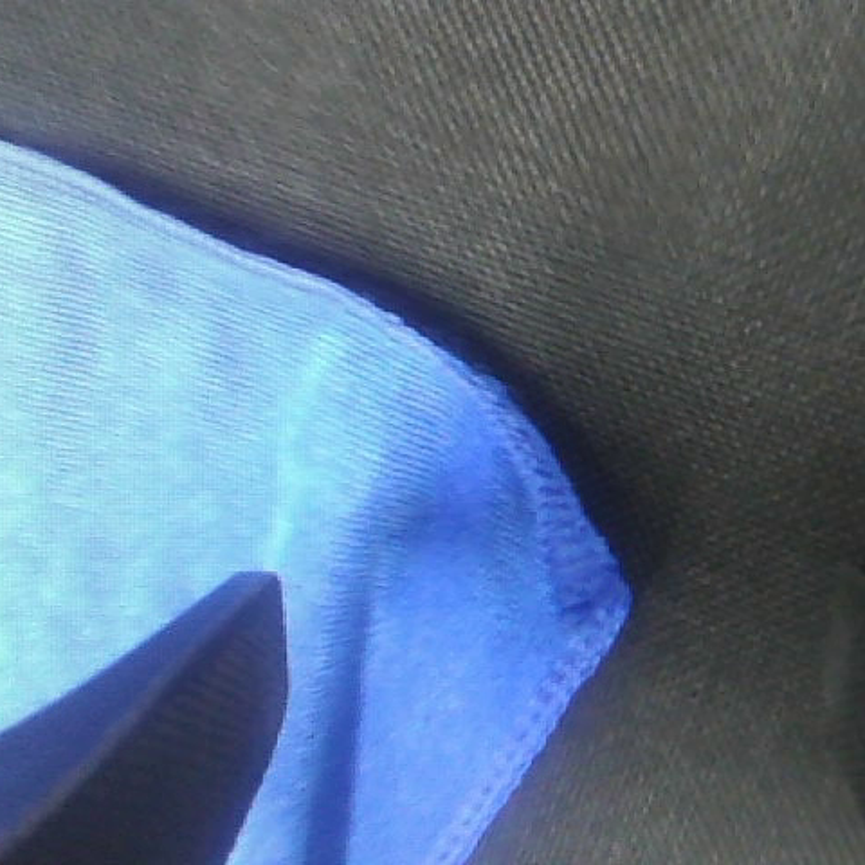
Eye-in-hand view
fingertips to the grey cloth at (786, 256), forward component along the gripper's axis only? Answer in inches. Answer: 0.3 in.
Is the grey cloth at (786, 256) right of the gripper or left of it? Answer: Right.
